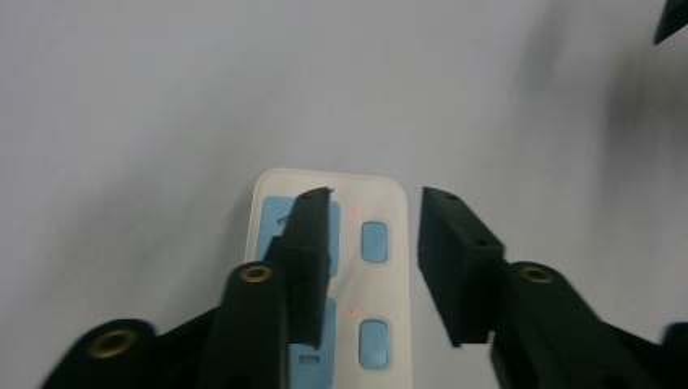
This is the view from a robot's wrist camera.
[request] If you measured straight from point 249,29 to point 526,38 with a ruler, what would you get in cm?
[reply] Just about 19.9 cm.
[request] Report the depth value at point 526,38. (in cm)
[reply] Close to 25.7 cm.
[request] How far is point 460,36 from where the picture was taken in cm?
[reply] It's roughly 25.0 cm from the lens.
[request] Depth reading at point 151,180 in cm?
[reply] Point 151,180 sits about 18.8 cm away.
